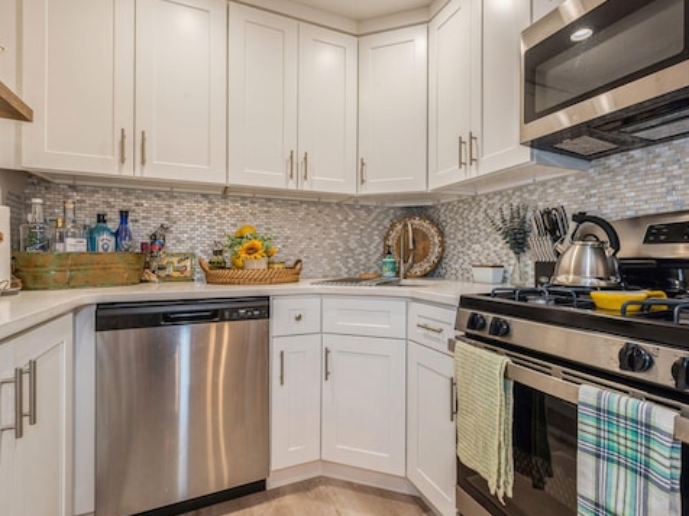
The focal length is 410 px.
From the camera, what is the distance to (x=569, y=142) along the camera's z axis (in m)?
1.45

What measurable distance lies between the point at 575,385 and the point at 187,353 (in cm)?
143

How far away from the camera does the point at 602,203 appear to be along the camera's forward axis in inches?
61.9

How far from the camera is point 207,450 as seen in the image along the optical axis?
1777 mm

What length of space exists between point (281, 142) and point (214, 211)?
561 mm

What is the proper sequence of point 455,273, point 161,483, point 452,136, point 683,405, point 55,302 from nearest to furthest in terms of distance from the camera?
point 683,405 < point 55,302 < point 161,483 < point 452,136 < point 455,273

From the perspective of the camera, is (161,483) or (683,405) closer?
(683,405)

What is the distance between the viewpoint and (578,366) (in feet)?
3.04

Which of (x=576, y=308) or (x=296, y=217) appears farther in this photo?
(x=296, y=217)

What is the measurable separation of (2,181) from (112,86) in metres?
0.62

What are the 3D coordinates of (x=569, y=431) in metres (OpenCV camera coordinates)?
(0.54, 0.41, 0.95)

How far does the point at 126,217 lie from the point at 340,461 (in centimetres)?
161

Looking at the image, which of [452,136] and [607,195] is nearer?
[607,195]

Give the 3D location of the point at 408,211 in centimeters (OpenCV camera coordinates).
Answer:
(45, -32, 282)

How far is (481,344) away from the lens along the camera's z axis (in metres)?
1.24

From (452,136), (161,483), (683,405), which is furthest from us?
(452,136)

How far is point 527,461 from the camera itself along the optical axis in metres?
1.07

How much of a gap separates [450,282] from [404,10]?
155cm

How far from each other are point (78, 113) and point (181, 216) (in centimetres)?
66

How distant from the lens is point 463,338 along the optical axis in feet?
4.39

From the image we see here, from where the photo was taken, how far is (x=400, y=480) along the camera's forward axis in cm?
188

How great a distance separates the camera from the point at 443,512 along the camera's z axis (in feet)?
5.05

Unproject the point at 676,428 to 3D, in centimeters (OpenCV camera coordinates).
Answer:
(58, 30, 69)
